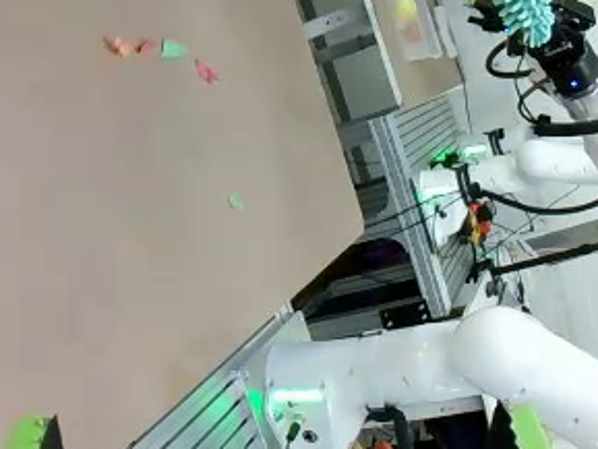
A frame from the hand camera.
measured depth of point (224, 272) = 77.6cm
z offset point (460, 170) from point (255, 114) = 134.3cm
range point (255, 114) to point (437, 381) = 43.0cm
depth reading for point (437, 381) = 98.6cm
true distance point (390, 114) to point (224, 272) = 143.3cm
point (390, 114) depth value = 211.9cm
